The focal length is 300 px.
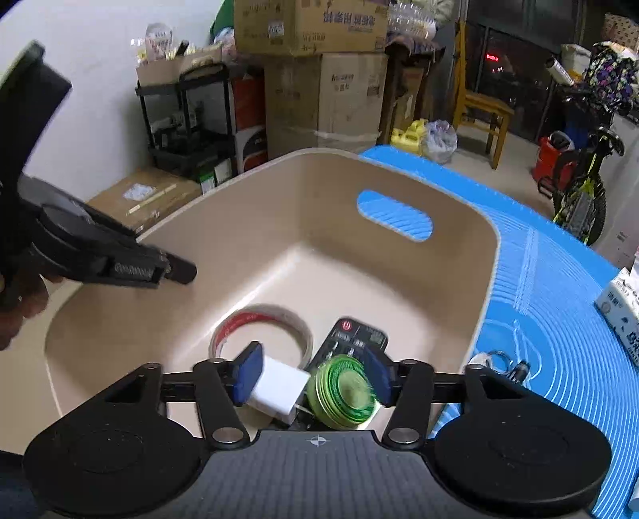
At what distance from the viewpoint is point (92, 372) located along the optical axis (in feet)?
0.515

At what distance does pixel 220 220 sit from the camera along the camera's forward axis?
235 mm

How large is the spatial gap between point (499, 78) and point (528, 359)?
3.071 meters

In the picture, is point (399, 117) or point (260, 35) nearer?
point (260, 35)

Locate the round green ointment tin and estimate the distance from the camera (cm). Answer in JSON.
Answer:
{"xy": [344, 393], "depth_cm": 18.1}

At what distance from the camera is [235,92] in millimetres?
828

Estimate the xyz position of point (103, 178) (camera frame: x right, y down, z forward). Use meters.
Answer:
(-0.847, -0.405, 0.892)

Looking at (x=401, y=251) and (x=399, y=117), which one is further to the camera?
(x=399, y=117)

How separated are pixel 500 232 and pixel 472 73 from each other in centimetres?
282.0

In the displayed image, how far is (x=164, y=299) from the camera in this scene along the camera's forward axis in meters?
0.216

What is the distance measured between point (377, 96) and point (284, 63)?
0.401 m

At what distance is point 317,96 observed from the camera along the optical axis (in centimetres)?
76.3

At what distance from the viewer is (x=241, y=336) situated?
10.44 inches

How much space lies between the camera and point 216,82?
74.1cm

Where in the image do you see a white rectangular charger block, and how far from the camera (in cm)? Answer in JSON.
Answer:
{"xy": [278, 387], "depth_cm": 19.1}

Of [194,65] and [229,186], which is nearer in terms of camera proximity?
[229,186]

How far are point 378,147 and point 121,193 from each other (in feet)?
2.942

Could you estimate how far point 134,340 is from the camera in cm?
19.6

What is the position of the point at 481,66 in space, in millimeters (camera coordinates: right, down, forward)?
(1556, -2064, 1984)
